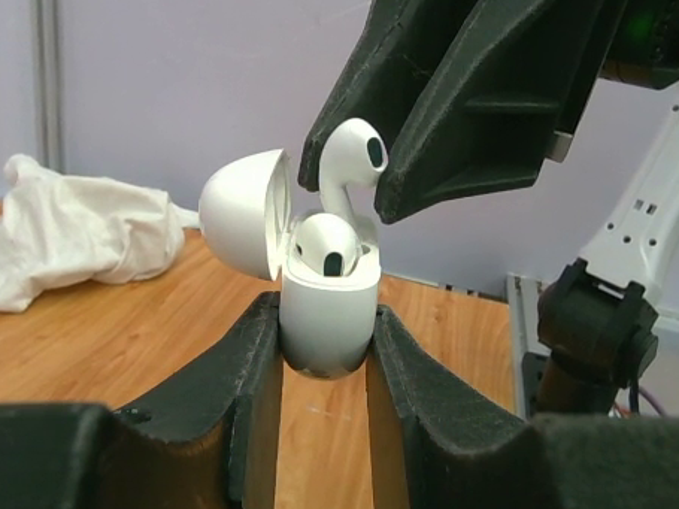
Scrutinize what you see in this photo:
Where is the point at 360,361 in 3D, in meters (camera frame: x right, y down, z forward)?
(0.004, 0.023, 0.124)

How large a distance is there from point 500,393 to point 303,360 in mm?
497

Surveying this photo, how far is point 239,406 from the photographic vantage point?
0.263ft

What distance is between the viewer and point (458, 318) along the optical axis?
697mm

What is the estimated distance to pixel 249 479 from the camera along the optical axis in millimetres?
81

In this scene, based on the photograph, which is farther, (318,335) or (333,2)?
(333,2)

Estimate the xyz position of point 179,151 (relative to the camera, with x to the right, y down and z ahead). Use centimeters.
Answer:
(-24.2, -15.6, 87.4)

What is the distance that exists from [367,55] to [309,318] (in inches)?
2.70

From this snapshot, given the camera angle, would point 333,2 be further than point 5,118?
No

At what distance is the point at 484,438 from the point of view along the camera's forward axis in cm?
4.0

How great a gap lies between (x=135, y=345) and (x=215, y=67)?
0.437 meters

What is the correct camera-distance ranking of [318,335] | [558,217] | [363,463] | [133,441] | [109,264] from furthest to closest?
[558,217]
[109,264]
[363,463]
[318,335]
[133,441]

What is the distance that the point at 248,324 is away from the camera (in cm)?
11.9

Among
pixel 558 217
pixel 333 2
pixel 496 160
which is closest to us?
pixel 496 160

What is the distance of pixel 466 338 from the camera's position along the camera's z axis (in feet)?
2.167

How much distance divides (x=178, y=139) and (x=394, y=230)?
1.151 ft

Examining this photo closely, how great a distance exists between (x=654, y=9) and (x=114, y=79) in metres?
0.777

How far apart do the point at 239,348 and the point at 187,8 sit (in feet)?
2.607

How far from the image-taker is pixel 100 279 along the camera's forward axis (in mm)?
629

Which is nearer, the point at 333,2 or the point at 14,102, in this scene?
the point at 333,2

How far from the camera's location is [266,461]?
0.340 ft

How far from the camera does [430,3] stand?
15.4cm

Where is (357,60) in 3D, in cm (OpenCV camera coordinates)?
(0.4, -4.7, 14.1)
